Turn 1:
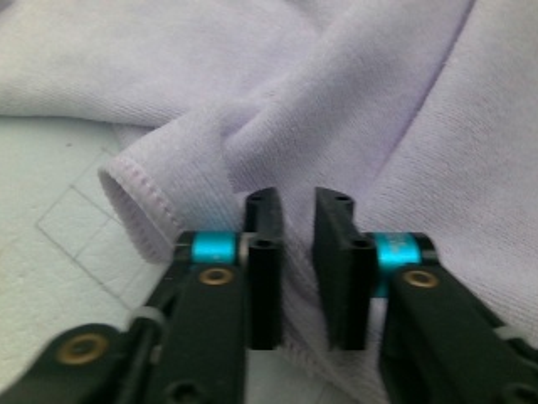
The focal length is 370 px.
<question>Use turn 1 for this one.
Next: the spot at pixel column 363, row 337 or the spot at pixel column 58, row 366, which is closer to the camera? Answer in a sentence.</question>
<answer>For the spot at pixel column 363, row 337 versus the spot at pixel column 58, row 366, closer to the camera is the spot at pixel column 58, row 366.</answer>
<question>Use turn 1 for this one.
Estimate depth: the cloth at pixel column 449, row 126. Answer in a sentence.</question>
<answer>The picture puts the cloth at pixel column 449, row 126 at a depth of 0.119 m.</answer>
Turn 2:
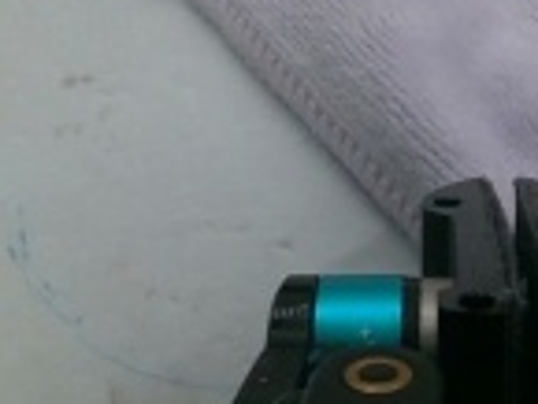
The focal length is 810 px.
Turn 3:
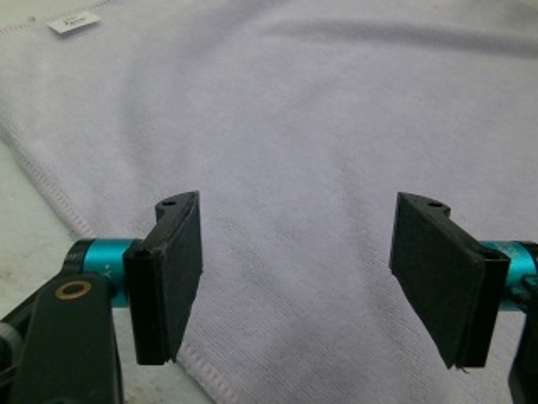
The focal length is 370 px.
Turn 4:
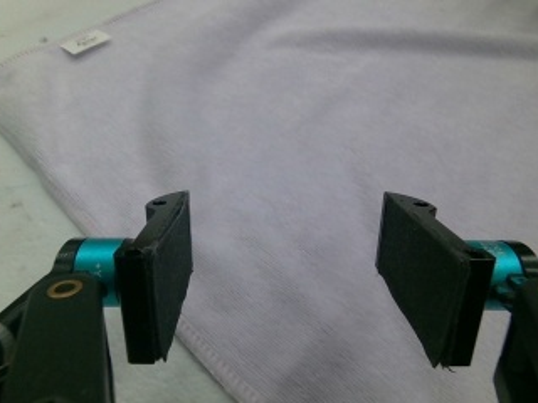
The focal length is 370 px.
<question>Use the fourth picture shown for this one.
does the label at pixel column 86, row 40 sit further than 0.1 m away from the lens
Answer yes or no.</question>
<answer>yes</answer>
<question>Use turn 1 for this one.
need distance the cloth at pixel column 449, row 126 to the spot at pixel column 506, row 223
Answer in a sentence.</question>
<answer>Going straight from the cloth at pixel column 449, row 126 to the spot at pixel column 506, row 223 covers 0.035 m.</answer>
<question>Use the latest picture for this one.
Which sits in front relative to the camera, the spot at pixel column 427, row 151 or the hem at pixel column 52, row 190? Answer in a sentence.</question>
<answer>Of the spot at pixel column 427, row 151 and the hem at pixel column 52, row 190, the lower depth value goes to the hem at pixel column 52, row 190.</answer>
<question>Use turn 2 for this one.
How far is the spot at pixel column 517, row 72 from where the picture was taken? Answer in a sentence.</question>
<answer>Relative to the camera, the spot at pixel column 517, row 72 sits at a depth of 0.105 m.</answer>
